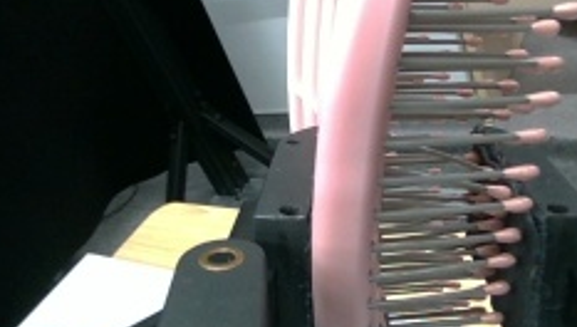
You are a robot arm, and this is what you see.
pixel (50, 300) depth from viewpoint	53 centimeters
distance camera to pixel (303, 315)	8 centimeters
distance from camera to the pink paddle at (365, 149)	6 centimeters
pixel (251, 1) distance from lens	155 centimeters
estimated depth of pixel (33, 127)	139 centimeters
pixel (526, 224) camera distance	8 centimeters
